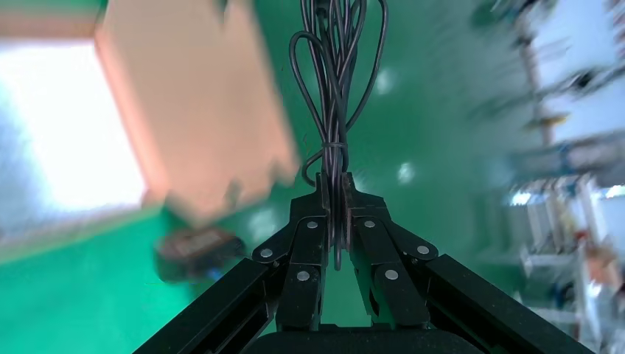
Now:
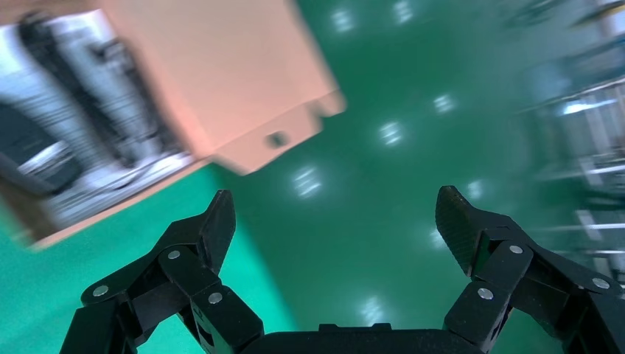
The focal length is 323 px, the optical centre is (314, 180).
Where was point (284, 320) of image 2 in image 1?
out of view
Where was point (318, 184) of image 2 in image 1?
hidden
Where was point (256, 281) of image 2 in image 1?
hidden
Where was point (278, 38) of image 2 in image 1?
[255, 109]
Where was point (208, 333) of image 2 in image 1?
on the gripper
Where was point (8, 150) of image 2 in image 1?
out of view
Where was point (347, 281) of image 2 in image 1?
hidden
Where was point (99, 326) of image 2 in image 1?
on the gripper
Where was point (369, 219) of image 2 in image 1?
hidden
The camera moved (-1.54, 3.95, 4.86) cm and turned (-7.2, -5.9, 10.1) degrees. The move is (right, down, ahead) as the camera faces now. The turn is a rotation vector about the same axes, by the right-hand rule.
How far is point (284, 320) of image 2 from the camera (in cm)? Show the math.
In image 1: out of view, so can't triangulate
Depth by eye ≈ 45.8 cm
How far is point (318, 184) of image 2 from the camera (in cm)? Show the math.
In image 1: hidden, so can't triangulate
Depth by eye ≈ 55.0 cm
